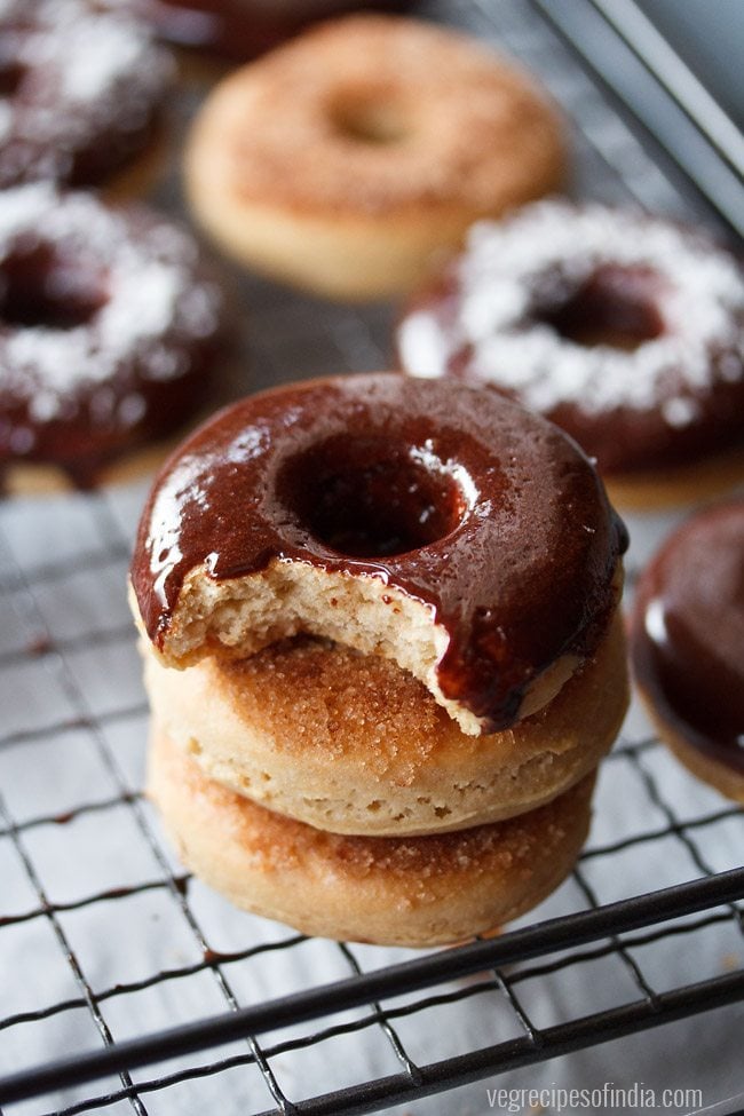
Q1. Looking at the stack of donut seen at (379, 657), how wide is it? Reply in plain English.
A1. 3.1 in, roughly.

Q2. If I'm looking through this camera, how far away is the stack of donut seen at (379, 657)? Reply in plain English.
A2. 13.2 in, roughly.

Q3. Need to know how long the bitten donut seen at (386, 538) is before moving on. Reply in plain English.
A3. Around 3.1 in, longest side.

